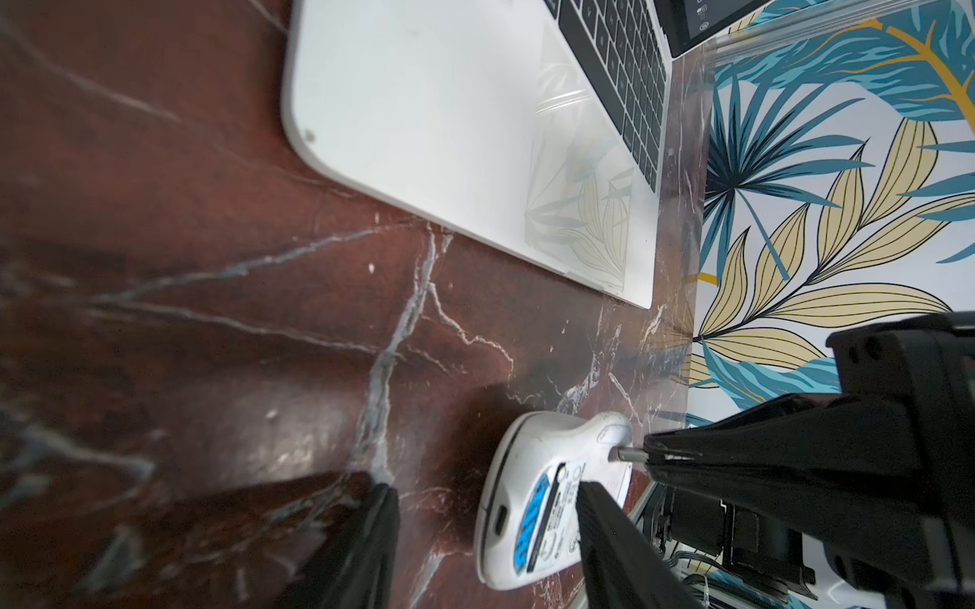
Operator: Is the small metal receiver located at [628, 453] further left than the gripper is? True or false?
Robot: False
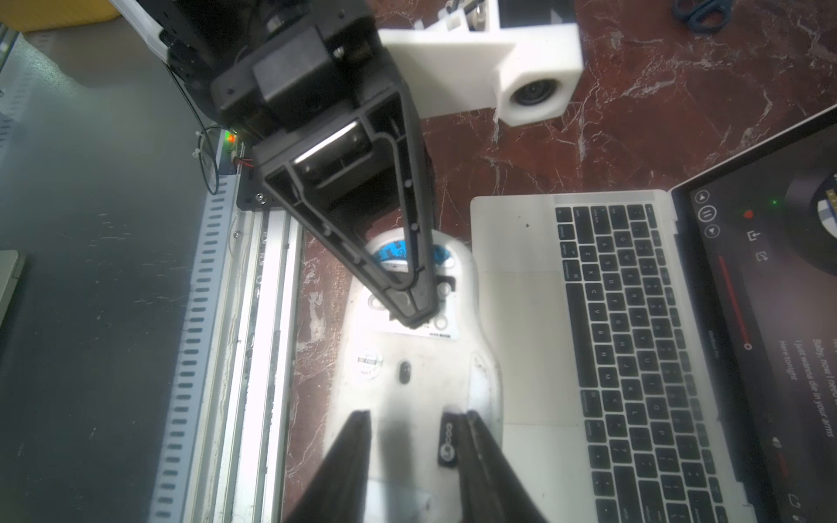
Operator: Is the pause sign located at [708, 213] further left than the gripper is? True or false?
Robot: False
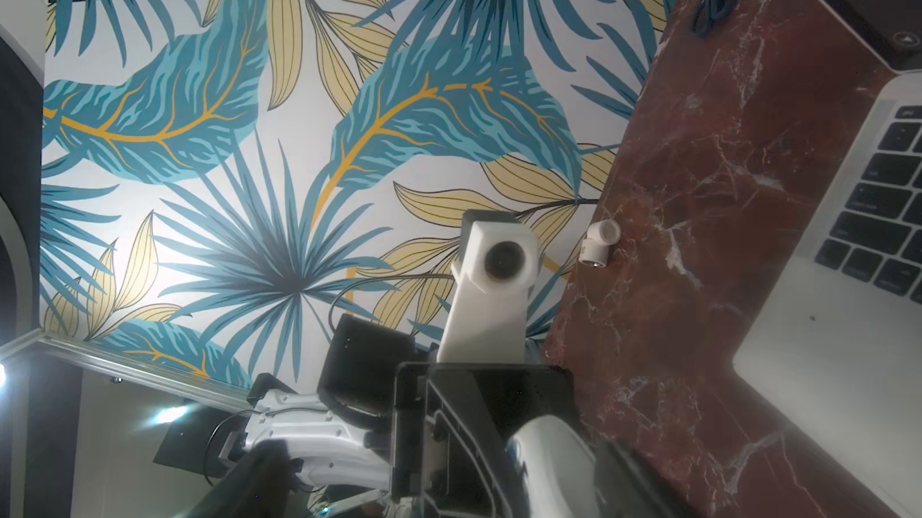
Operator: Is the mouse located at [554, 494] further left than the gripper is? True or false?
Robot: False
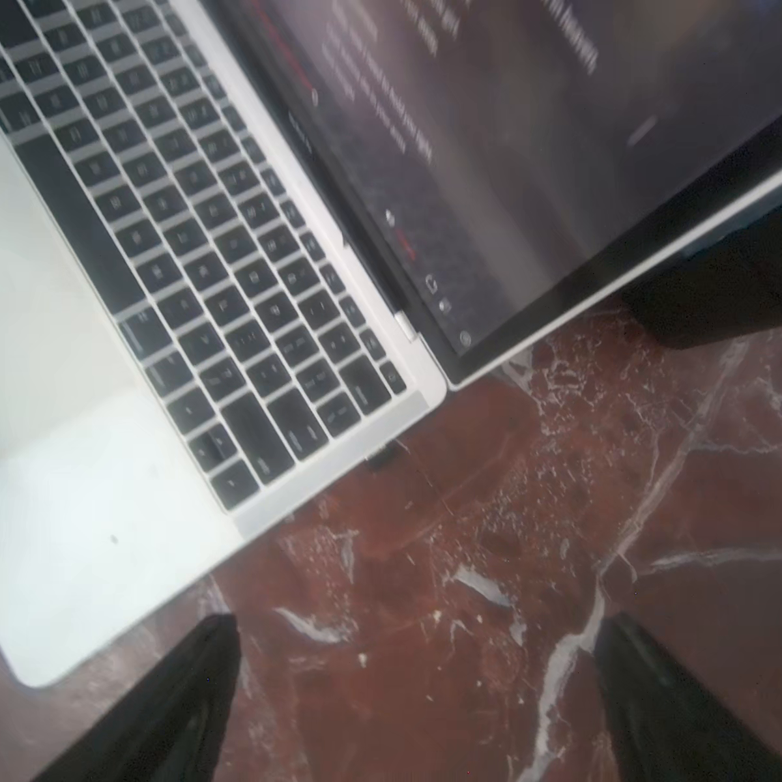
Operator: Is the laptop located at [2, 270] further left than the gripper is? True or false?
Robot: True
